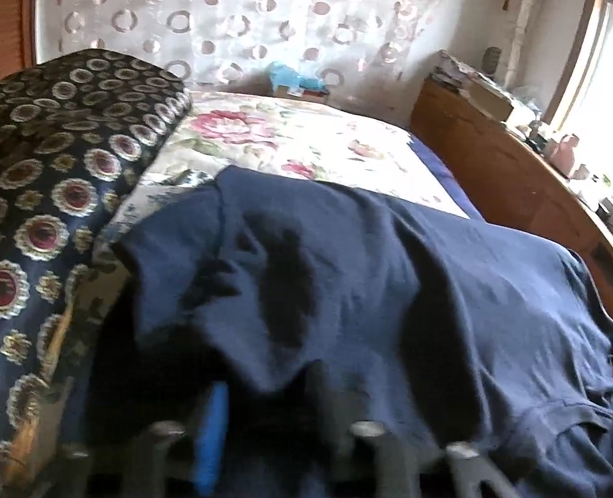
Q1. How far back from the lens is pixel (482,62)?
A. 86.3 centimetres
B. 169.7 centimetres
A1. B

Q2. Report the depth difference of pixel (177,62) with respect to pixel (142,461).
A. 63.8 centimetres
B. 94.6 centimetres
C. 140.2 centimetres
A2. C

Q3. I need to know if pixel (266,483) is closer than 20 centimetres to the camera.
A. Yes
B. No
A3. A

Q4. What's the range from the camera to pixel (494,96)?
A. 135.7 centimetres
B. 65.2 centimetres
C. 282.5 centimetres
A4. A

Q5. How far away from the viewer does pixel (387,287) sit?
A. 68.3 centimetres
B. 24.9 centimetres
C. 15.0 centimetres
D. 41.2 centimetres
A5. C

